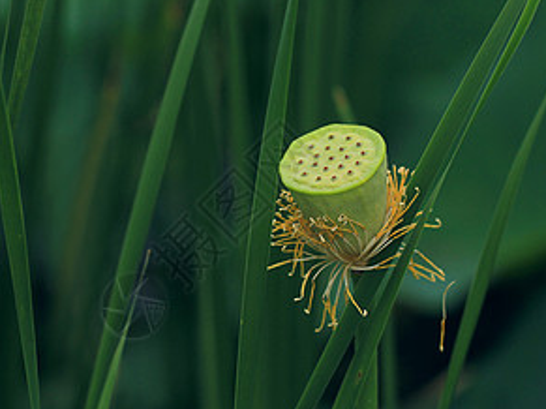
**Question:** How far off is the lotus seed pod seen at (338, 175) from whoever took this picture, in millimetres?
**Answer:** It's about 455 millimetres away.

**Question:** Find the distance between the point at (361, 137) and the camera. (Unit: millimetres)
**Answer:** Close to 468 millimetres.

**Question:** What's the camera depth reading for the point at (0, 139), in millimetres?
**Answer:** I'd estimate 463 millimetres.

**Question:** From the camera, how far is the point at (346, 242), in millimetres?
**Answer:** 473 millimetres or so.

**Question:** I'm wondering how far the lotus seed pod seen at (338, 175) is from the point at (0, 139). (Unit: millimetres)
**Answer:** They're about 114 millimetres apart.

